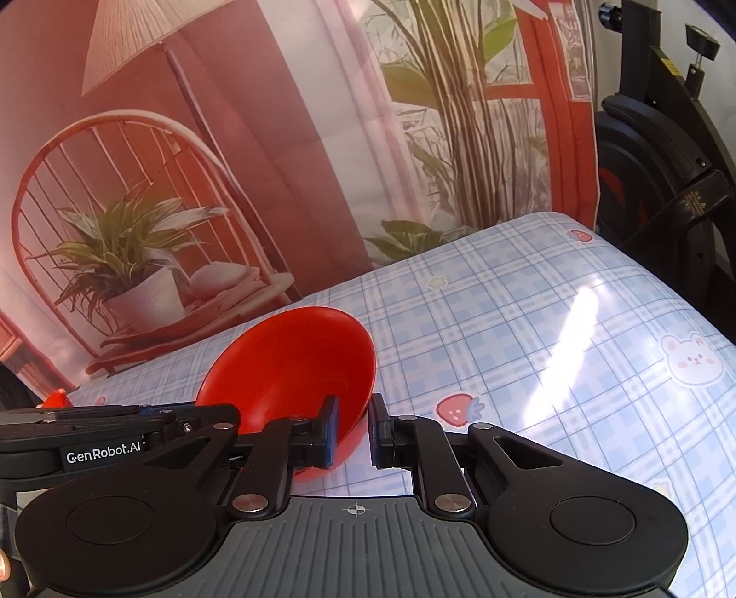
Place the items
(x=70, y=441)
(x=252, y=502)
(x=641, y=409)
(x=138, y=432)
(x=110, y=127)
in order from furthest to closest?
1. (x=110, y=127)
2. (x=641, y=409)
3. (x=138, y=432)
4. (x=70, y=441)
5. (x=252, y=502)

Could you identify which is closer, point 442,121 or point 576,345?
point 576,345

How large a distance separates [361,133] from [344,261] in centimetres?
18.5

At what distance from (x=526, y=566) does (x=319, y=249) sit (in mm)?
455

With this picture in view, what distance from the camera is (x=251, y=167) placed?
368 millimetres

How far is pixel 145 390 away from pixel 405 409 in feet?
1.021

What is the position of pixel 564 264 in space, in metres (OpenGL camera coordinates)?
(0.188, 0.049, -0.262)

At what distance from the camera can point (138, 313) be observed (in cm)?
46.4

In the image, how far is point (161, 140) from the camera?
315 millimetres

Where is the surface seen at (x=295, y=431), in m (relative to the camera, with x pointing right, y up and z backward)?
(-0.016, -0.032, -0.094)

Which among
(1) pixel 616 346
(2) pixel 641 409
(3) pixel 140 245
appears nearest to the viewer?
(2) pixel 641 409

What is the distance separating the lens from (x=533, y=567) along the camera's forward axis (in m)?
0.037

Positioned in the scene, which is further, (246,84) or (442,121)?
(442,121)

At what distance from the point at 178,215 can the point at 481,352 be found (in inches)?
15.07

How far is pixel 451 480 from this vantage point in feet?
0.209

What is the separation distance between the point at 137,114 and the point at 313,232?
0.281 meters

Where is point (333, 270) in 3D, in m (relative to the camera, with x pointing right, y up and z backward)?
(-0.028, 0.071, -0.492)

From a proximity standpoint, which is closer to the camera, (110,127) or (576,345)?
(576,345)

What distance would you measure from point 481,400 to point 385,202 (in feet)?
0.982

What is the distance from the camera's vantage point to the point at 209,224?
15.97 inches

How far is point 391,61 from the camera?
300 millimetres

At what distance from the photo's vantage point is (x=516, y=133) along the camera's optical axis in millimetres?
356

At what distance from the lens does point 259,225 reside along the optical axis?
426mm
